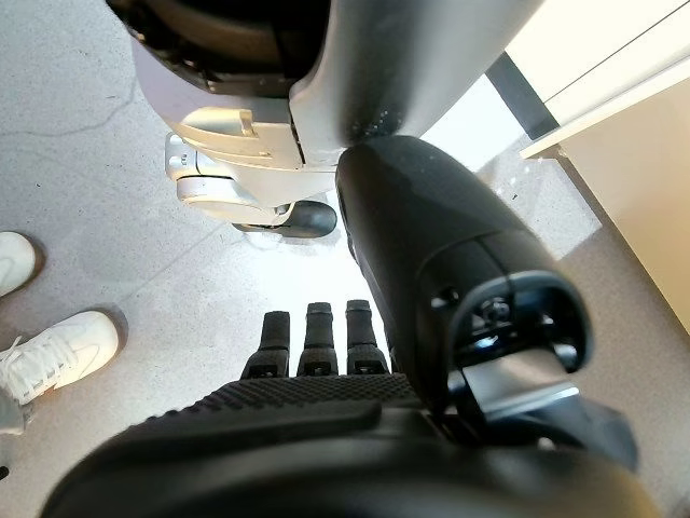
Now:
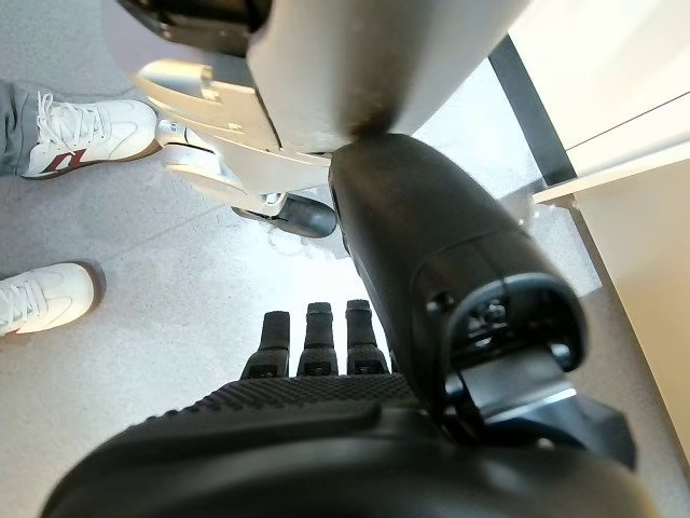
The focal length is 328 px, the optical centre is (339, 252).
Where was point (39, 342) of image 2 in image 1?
[77, 392]
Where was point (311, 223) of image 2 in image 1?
[311, 224]
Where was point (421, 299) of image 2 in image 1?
on the gripper
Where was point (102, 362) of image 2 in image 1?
[142, 398]
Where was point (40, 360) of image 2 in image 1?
[81, 409]
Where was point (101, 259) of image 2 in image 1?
[118, 300]
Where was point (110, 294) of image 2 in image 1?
[134, 331]
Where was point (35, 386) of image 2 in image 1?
[82, 435]
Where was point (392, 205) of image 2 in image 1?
on the gripper
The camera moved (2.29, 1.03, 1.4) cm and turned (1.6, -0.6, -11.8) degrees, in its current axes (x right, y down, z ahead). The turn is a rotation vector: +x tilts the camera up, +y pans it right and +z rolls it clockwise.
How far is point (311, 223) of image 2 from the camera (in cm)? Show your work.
In image 1: (311, 224)
Lens distortion: small
With the camera's turn undone = (311, 224) rotated by (-1.6, 0.6, 11.8) degrees = (320, 228)
Shift in x = 320 - 311 = 9 px, too small to triangulate
Depth by eye: about 71.8 cm
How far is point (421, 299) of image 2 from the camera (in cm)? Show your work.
In image 1: it moves with the camera, so can't triangulate
Depth by eye: about 5.2 cm
